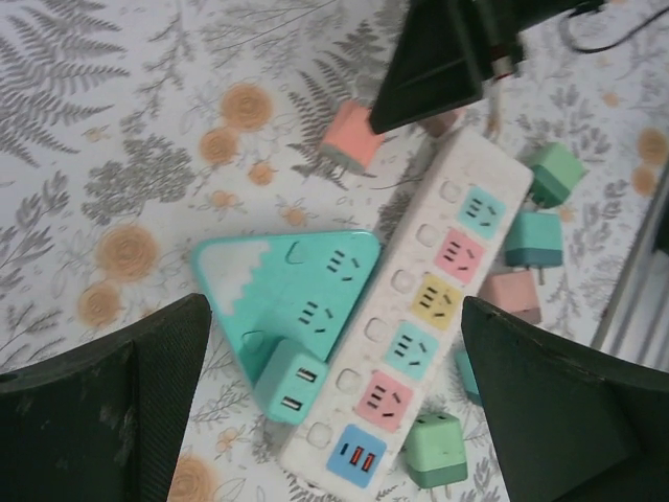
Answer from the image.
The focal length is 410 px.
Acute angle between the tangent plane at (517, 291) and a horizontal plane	4 deg
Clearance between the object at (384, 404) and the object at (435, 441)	0.6 inches
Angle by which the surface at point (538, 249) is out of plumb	88 deg
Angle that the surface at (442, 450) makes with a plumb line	85 deg
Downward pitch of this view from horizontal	76 deg
